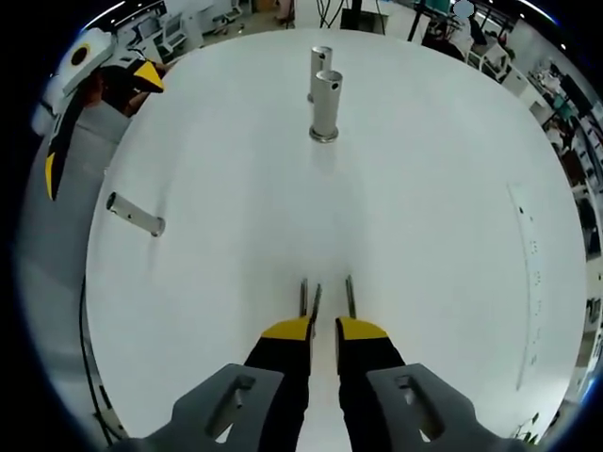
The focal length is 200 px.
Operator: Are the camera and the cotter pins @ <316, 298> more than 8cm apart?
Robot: Yes
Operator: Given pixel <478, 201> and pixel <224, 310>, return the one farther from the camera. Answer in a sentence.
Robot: It's pixel <478, 201>.
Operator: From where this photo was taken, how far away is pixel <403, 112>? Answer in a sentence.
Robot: Its depth is about 18.5cm.
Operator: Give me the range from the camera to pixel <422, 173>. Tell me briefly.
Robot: 16.0cm, roughly.
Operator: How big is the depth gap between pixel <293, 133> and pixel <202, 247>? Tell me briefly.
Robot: 3.2cm behind.
